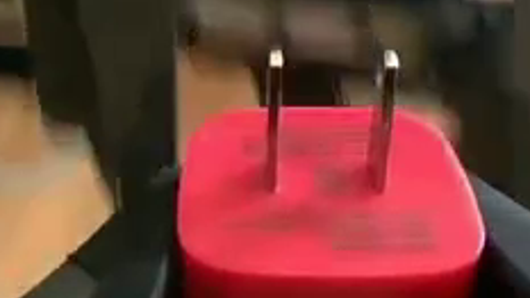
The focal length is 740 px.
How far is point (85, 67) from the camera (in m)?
0.134
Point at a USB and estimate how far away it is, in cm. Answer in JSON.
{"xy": [328, 262], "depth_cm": 7.6}
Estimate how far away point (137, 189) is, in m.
0.121
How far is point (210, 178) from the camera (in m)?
0.087
